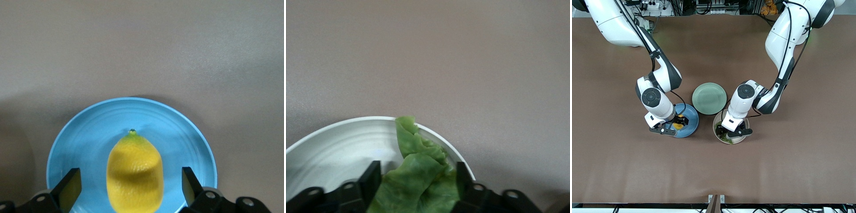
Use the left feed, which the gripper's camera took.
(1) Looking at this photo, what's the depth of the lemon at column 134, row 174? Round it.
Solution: 16 cm or so.
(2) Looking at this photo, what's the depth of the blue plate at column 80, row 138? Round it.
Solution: 21 cm or so.
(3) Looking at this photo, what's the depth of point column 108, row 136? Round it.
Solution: 21 cm or so.
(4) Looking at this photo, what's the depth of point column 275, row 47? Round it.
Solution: 20 cm or so.
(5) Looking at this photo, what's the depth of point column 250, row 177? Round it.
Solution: 22 cm or so.
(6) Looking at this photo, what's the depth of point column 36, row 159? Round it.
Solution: 23 cm or so.
